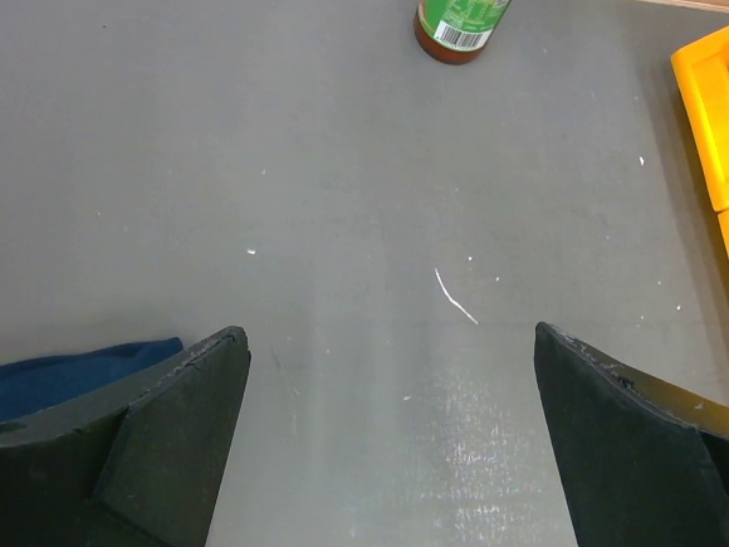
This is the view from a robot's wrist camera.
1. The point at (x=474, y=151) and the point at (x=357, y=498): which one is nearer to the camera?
point at (x=357, y=498)
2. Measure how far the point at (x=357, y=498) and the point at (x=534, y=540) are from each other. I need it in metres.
0.103
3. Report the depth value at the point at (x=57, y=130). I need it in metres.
0.279
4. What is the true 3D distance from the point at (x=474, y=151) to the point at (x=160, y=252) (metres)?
0.201
